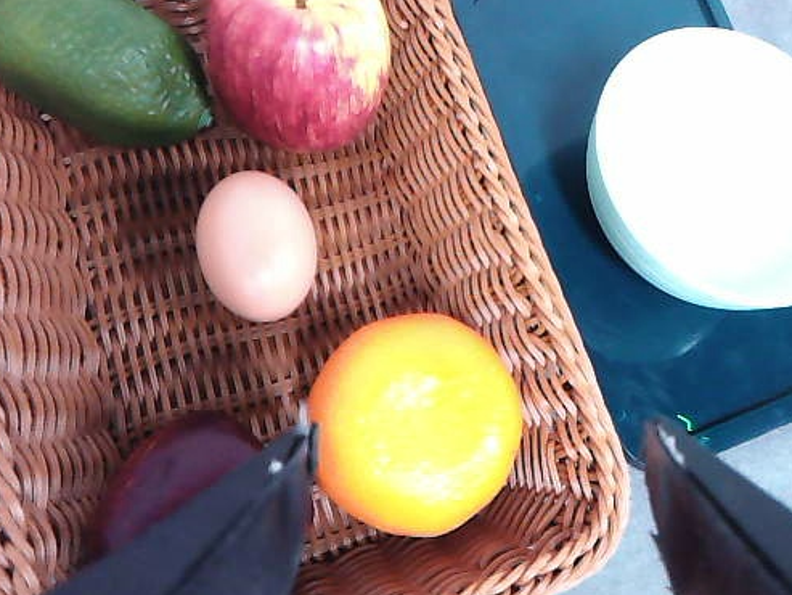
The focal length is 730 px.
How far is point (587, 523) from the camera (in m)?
0.259
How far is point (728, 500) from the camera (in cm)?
9.6
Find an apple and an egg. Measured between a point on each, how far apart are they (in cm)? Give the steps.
Apple: at (298, 45), depth ≈ 26.4 cm
Egg: at (254, 245), depth ≈ 26.8 cm
Difference in the image plane ≈ 7.4 cm
Depth difference = 26.8 - 26.4 = 0.4 cm
Total distance = sqrt(difference in the image plane^2 + depth difference^2) = sqrt(7.4^2 + 0.4^2) = 7.4 cm
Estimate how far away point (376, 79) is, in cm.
29.0
